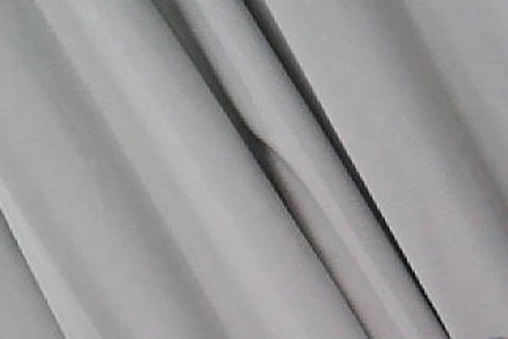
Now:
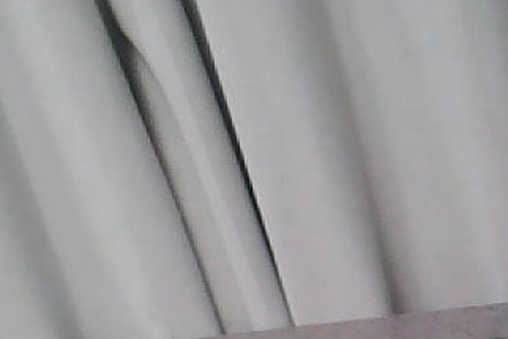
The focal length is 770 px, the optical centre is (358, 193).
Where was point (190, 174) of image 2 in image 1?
[345, 256]
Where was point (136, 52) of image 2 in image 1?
[276, 158]
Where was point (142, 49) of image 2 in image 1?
[281, 153]
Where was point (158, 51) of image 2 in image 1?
[293, 148]
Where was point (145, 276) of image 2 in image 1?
out of view
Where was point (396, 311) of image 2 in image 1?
out of view
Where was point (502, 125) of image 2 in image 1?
out of view
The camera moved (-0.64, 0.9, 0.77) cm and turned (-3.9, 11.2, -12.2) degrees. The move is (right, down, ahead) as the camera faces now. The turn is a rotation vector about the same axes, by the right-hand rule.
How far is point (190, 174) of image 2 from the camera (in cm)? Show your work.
Same point in image 1: (345, 256)
Lens distortion: small
Without the rotation = (345, 256) rotated by (3.9, -11.2, 12.2) degrees = (186, 184)
Shift in y = 184 - 174 = 10 px
Pixels from centre = 184 - 193 = -9 px
Depth = (focal length · move down - pixels from centre · move ahead) / shift = (770 · 0.9 - (-9) · 0.77) / 10 = (693 - (-6.93)) / 10 = 699.93 / 10 = 70.0 cm
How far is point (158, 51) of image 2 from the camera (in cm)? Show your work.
Same point in image 1: (293, 148)
Lens distortion: small
Without the rotation = (293, 148) rotated by (3.9, -11.2, 12.2) degrees = (154, 63)
Shift in y = 63 - 51 = 12 px
Pixels from centre = 63 - 193 = -130 px
Depth = (focal length · move down - pixels from centre · move ahead) / shift = (770 · 0.9 - (-130) · 0.77) / 12 = (693 - (-100.1)) / 12 = 793.1 / 12 = 66.1 cm
